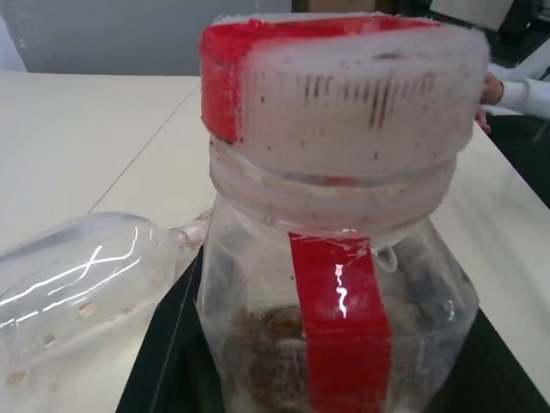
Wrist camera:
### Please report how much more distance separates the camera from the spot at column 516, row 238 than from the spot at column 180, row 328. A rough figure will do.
188 mm.

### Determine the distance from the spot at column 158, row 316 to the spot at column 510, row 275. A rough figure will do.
242 mm.

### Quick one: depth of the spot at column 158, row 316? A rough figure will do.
65 mm.

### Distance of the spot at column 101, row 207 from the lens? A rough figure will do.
290 mm.

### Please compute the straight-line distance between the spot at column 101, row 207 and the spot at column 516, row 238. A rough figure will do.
331 mm.

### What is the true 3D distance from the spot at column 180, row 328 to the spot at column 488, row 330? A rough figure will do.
58 mm.

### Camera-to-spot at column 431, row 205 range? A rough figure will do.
70 mm.

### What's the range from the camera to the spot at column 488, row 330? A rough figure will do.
63 mm.

